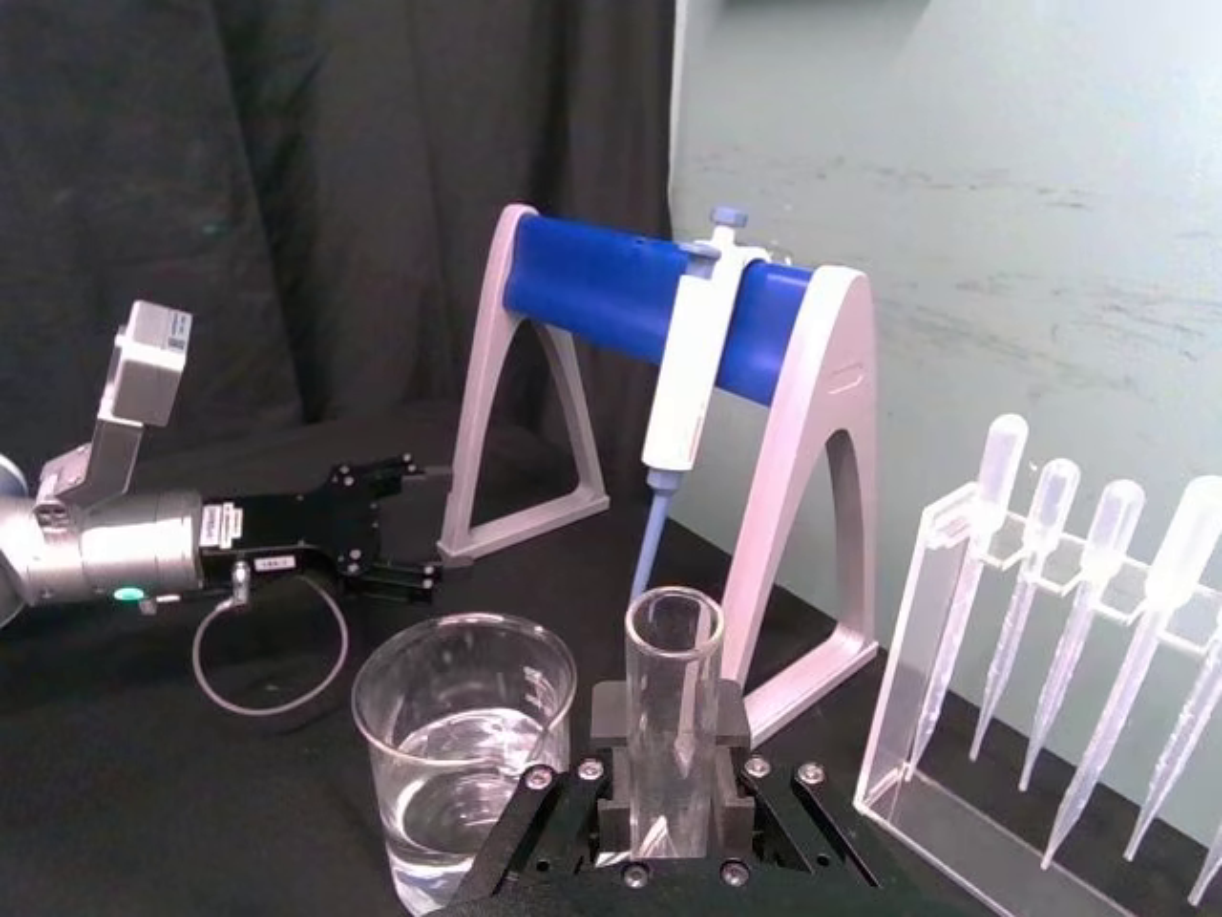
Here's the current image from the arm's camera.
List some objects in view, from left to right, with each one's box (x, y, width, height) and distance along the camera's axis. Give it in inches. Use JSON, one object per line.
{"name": "clear glass beaker", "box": [353, 613, 224, 300], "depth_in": 14.7}
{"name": "blue and white pipette stand", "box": [439, 204, 437, 537], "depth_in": 14.2}
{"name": "clear glass beaker", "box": [626, 586, 98, 272], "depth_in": 5.0}
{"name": "white and blue micropipette", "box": [630, 206, 139, 392], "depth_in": 15.1}
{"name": "clear acrylic rack", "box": [855, 483, 367, 434], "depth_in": 15.9}
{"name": "plastic transfer pipette", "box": [911, 415, 118, 353], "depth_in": 11.9}
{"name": "plastic transfer pipette", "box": [970, 458, 111, 302], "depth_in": 11.5}
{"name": "plastic transfer pipette", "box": [1020, 480, 126, 311], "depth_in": 10.9}
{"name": "plastic transfer pipette", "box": [1043, 476, 179, 391], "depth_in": 10.3}

